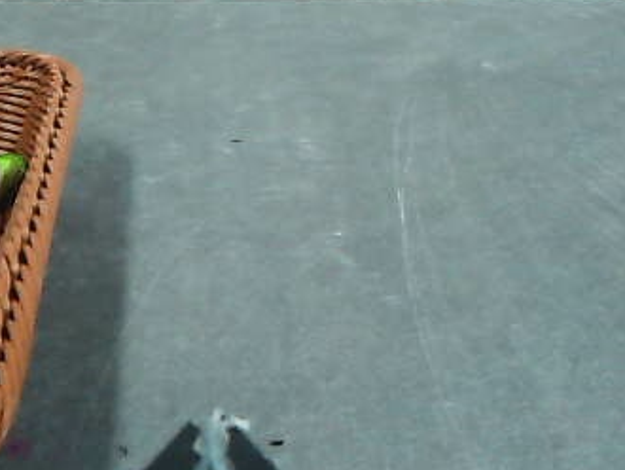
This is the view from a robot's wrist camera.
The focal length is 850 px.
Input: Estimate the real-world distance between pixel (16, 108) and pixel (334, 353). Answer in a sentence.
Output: The vector from pixel (16, 108) to pixel (334, 353) has a length of 20.0 cm.
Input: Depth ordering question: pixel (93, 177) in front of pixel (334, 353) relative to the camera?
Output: no
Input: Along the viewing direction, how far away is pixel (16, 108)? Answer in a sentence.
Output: Measured from the camera, pixel (16, 108) is 40.8 cm away.
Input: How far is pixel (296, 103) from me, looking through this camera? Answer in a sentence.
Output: Pixel (296, 103) has a depth from the camera of 54.9 cm.
